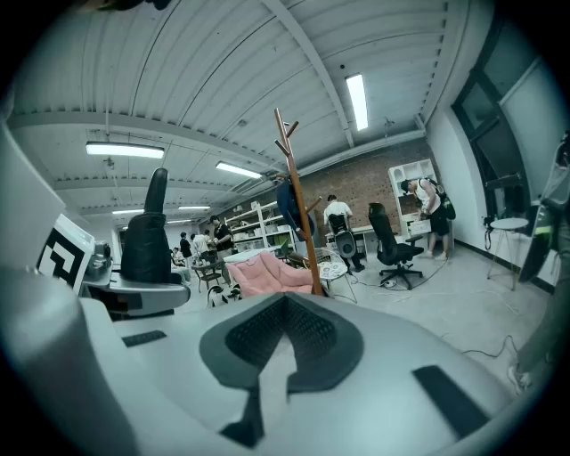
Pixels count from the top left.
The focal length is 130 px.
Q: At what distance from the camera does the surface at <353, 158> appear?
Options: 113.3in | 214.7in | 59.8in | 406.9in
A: 113.3in
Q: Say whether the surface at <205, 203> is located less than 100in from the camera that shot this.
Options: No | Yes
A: No
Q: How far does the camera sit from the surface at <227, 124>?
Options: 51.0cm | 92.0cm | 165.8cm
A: 165.8cm
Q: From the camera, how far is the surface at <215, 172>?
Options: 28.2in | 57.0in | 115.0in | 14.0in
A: 115.0in
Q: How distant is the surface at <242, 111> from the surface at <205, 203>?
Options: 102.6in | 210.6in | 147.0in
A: 147.0in
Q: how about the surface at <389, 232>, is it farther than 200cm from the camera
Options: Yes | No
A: No
